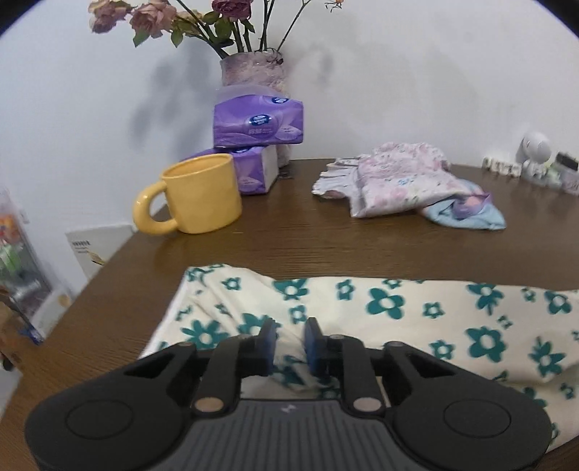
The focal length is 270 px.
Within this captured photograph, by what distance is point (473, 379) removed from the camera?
0.061 meters

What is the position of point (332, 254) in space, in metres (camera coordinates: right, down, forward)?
(0.041, -0.008, 0.259)

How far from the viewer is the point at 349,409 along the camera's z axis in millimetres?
58

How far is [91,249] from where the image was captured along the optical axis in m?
0.859

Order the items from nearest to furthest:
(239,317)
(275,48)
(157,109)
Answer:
(239,317), (275,48), (157,109)

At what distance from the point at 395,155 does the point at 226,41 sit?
0.369 meters

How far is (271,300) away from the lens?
184mm

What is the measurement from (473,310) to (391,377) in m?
0.116

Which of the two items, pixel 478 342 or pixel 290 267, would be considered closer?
pixel 478 342

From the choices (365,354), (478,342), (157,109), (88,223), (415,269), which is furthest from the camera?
(88,223)

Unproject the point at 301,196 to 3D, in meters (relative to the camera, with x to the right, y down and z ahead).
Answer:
(0.018, -0.095, 0.382)

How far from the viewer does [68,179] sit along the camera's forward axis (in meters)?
0.685

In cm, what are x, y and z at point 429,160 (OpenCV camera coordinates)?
(23.7, -17.3, 38.9)

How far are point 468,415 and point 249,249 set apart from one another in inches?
9.91

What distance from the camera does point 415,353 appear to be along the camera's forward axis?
8.5 centimetres

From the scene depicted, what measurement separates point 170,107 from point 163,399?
0.696m

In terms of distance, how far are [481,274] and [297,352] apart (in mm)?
194

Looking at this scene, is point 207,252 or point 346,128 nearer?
point 207,252

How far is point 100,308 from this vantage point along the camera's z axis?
0.718 ft

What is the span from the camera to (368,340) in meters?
0.152

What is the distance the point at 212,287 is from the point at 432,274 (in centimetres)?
18.9

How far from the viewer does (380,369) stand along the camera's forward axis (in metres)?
0.090
